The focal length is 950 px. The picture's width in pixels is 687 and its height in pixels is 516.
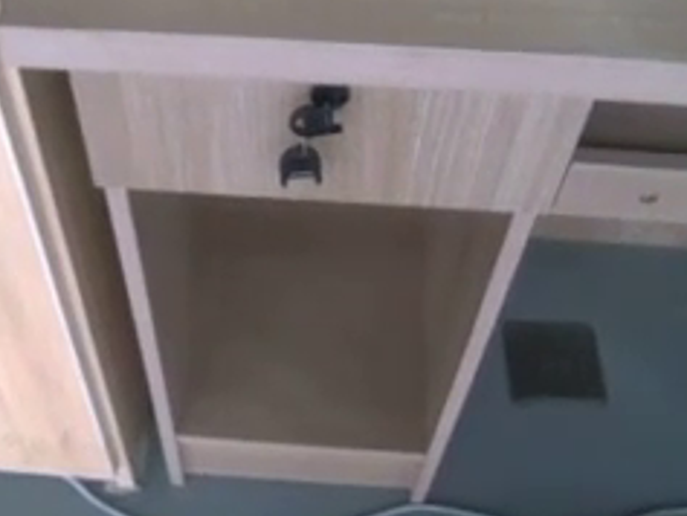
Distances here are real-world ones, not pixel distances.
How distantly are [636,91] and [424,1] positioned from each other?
0.389 ft

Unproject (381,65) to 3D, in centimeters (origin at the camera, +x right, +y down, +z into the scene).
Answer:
(1.8, -9.8, 50.9)

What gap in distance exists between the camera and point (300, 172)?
1.848 ft

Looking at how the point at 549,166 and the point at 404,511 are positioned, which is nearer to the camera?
the point at 549,166

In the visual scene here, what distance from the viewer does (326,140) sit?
0.574m

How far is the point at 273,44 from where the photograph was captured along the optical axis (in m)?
0.499

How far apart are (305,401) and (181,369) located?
0.464ft

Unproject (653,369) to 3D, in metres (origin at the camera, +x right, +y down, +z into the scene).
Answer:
(0.381, 0.141, 1.249)

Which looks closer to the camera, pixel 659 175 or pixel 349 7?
pixel 349 7

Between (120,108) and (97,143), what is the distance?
0.122 ft

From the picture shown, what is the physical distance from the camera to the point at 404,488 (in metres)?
1.121

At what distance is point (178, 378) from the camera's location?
0.968 m

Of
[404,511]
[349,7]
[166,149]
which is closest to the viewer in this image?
[349,7]

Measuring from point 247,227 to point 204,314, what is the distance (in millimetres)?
137

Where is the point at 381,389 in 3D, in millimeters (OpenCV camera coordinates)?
(38, 144, 1061)

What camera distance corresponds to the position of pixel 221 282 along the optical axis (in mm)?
1124

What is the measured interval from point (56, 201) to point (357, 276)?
1.776ft

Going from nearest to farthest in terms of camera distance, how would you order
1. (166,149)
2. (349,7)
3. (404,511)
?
(349,7)
(166,149)
(404,511)

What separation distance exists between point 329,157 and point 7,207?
21.8 centimetres

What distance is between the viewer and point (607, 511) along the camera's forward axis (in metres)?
1.134

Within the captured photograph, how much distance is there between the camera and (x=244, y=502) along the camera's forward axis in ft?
3.618

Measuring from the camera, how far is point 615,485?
115.4 cm
